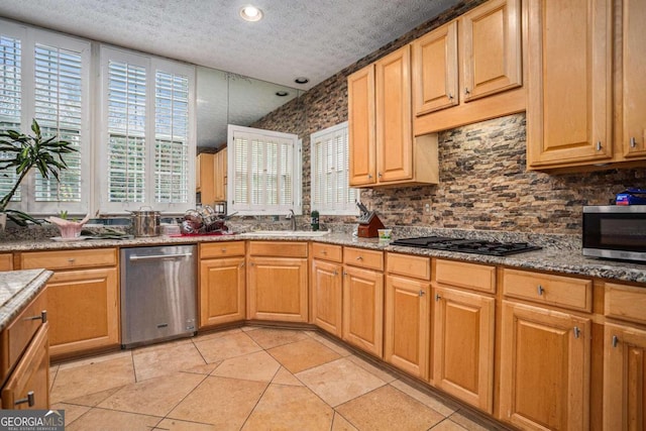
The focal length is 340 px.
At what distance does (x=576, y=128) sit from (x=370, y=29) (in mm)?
1968

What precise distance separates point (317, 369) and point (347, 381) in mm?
262

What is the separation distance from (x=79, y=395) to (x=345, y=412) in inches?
65.6

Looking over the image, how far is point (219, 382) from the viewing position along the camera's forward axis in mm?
2260

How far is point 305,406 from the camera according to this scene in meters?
1.98

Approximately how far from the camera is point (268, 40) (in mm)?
3160

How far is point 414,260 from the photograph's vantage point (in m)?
2.14

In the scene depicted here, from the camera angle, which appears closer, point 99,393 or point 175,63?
point 99,393

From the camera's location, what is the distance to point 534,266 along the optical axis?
5.10 feet

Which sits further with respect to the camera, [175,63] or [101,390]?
[175,63]

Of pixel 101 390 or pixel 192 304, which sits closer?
pixel 101 390

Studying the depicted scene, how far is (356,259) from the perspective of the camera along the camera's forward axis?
2.62 metres

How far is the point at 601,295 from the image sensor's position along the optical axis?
1395 mm

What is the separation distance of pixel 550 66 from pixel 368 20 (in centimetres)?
160

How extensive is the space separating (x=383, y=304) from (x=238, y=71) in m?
3.02

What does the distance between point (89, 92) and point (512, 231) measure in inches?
147

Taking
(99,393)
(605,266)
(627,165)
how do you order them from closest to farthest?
(605,266), (627,165), (99,393)

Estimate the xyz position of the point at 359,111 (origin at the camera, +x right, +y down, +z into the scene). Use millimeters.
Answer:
(335, -944, 3043)

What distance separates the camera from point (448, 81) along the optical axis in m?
2.29

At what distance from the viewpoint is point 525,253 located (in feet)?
6.04

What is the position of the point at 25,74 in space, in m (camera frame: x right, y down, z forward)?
(-2.52, -1.20, 2.85)

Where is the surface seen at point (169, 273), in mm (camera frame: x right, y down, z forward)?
(-1346, 503, 2930)

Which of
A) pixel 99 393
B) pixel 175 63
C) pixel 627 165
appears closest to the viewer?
pixel 627 165
